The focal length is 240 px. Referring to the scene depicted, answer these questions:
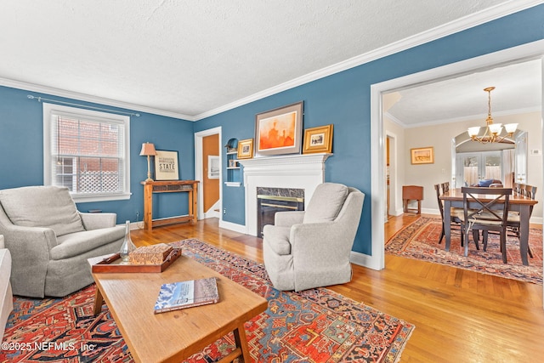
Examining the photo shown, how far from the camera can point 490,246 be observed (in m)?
3.36

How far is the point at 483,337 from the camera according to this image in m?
1.53

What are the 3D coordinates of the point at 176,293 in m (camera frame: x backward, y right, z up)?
(-1.23, -0.49, -0.58)

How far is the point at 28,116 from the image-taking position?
3.53 meters

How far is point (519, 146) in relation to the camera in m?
5.41

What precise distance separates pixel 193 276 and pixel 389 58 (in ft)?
9.25

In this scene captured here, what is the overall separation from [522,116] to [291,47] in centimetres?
577

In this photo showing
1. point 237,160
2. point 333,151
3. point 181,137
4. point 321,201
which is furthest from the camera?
point 181,137

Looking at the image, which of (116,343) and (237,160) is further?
(237,160)

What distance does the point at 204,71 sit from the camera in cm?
314

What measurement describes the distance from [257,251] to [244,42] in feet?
8.33

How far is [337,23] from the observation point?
7.07 ft

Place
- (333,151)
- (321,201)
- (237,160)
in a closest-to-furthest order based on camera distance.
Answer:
1. (321,201)
2. (333,151)
3. (237,160)

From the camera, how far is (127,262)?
64.5 inches

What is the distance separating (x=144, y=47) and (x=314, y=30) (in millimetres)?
1760

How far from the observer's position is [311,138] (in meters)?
3.28

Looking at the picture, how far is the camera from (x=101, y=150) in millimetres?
4273

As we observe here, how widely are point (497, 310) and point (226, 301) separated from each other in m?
2.10

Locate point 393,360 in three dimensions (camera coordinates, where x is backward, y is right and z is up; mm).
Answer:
(-1336, 678, -1005)

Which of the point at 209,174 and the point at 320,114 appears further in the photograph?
the point at 209,174

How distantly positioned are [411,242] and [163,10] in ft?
13.6

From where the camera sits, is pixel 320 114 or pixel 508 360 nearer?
pixel 508 360

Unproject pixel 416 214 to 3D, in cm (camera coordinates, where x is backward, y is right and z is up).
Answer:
(-607, 369, -84)
